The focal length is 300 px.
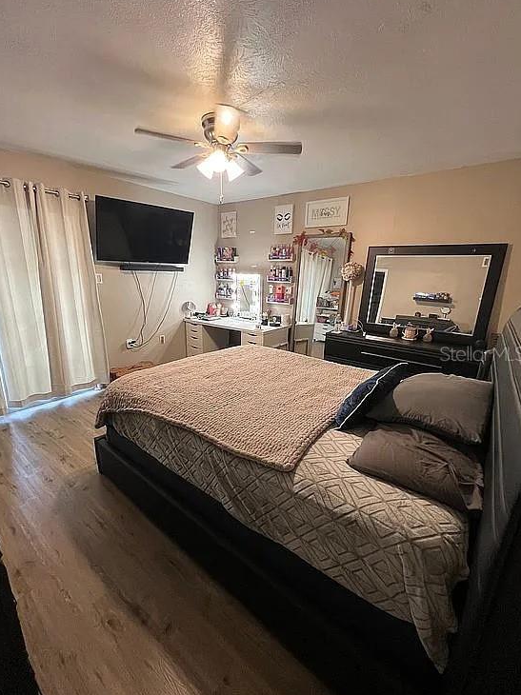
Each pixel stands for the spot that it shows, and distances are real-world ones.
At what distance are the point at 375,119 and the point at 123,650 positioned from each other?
309cm

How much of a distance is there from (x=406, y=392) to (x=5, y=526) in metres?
2.39

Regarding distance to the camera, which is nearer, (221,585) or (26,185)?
(221,585)

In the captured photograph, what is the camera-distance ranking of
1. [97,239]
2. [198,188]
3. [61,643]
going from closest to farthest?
[61,643] → [97,239] → [198,188]

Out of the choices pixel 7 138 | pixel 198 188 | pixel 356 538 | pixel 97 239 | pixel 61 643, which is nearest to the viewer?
pixel 356 538

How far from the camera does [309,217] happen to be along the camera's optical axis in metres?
3.72

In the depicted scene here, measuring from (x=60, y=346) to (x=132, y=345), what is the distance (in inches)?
34.8

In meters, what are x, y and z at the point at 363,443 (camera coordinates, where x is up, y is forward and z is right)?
(-0.41, 1.30, 0.44)

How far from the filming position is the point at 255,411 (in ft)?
5.40

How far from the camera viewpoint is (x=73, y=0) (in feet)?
3.85

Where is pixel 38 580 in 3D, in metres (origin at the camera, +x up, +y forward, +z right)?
(-1.15, 1.46, -1.09)

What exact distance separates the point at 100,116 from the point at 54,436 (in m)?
2.55

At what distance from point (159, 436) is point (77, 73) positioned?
6.42ft

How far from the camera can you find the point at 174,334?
4432 millimetres

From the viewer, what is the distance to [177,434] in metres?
1.57

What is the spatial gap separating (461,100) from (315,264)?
210 cm

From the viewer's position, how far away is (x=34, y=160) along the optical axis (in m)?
2.83

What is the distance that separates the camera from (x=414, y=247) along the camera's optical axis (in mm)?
3070

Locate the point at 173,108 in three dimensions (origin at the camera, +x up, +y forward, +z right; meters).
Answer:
(1.49, 1.92, -0.54)

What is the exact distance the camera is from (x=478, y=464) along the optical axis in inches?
49.2

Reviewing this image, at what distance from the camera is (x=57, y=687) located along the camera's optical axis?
108 centimetres

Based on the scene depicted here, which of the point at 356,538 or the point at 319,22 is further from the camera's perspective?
the point at 319,22

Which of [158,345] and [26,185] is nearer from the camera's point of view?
[26,185]
